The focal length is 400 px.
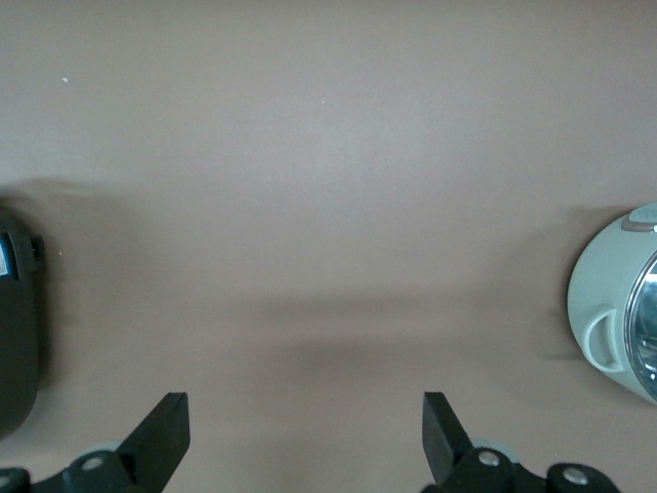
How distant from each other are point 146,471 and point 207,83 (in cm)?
52.5

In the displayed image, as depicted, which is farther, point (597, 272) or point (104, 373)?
point (104, 373)

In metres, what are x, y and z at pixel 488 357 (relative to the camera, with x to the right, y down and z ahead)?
(0.222, 0.152, 0.563)

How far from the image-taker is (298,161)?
54.5 centimetres

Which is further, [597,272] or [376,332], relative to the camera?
[376,332]

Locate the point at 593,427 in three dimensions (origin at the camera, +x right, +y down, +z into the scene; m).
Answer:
(0.376, 0.253, 0.565)

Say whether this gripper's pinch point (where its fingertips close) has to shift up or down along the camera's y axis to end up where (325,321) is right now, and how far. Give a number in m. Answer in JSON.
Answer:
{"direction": "down", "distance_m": 0.039}

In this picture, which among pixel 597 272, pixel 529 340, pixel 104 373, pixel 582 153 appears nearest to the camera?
pixel 597 272

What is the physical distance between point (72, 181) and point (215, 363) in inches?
13.15

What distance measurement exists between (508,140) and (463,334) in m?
0.27

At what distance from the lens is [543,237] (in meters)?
0.54

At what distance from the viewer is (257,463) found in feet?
1.98

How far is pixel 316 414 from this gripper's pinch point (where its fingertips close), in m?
0.46

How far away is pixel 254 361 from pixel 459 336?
29.8 centimetres

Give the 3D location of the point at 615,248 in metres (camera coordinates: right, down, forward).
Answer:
(0.335, -0.003, 0.466)

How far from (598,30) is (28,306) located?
0.85 metres

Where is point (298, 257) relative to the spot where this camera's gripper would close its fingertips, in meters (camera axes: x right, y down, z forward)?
(-0.037, -0.053, 0.397)

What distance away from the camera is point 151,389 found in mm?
599

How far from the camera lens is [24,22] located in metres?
0.55

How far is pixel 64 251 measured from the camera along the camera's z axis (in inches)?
22.89

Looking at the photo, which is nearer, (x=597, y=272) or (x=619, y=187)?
(x=597, y=272)

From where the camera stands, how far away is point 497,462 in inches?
3.98

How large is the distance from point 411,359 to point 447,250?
0.542ft

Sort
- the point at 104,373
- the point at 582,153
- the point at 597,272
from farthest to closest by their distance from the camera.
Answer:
1. the point at 104,373
2. the point at 582,153
3. the point at 597,272

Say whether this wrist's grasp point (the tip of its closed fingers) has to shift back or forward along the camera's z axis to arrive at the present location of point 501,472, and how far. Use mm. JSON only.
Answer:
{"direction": "back", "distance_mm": 66}

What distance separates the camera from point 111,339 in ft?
1.95

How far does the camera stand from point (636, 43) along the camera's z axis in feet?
1.65
